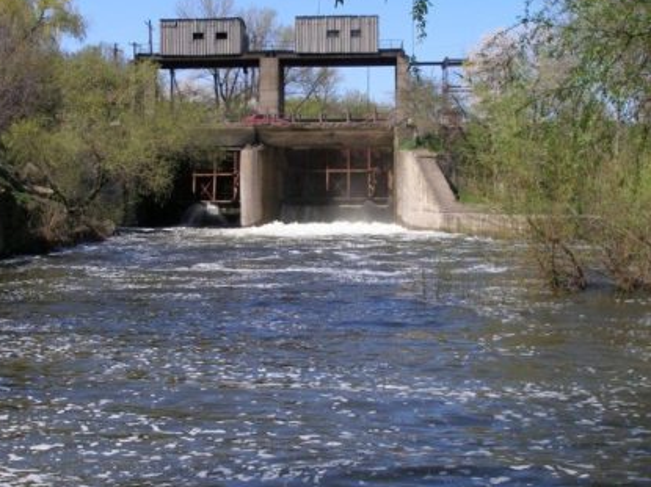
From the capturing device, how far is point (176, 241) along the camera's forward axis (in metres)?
39.6

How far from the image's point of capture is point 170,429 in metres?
9.12

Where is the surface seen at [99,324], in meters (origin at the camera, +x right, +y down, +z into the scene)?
(-3.63, 1.31, 15.93)

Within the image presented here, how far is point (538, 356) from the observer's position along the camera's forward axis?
13.0 m

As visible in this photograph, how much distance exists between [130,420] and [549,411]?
4.07 metres

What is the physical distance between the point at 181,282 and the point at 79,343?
30.1ft

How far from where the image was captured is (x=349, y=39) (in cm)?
6484

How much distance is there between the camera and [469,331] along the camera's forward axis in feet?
49.7

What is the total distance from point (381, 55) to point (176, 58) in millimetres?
13526

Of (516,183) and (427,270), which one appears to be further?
(427,270)

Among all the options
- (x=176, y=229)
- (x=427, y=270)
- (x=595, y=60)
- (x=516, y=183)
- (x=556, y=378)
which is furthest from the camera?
(x=176, y=229)

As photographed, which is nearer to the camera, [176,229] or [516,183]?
[516,183]

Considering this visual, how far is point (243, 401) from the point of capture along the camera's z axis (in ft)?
33.7

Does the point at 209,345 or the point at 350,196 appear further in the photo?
the point at 350,196

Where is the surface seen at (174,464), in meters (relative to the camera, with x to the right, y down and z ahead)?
(-1.21, 1.78, 7.97)

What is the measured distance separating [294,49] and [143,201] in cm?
1958

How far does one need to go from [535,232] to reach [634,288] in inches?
86.2

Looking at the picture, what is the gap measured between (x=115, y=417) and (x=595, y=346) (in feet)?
22.9

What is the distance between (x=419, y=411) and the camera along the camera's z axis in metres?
9.86

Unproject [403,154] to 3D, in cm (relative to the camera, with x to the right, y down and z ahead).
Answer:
(391, -447, 5013)

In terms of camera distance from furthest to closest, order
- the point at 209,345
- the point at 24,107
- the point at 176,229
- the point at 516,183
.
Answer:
the point at 176,229
the point at 24,107
the point at 516,183
the point at 209,345

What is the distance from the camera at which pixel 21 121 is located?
41.1m

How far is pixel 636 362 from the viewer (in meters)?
12.5
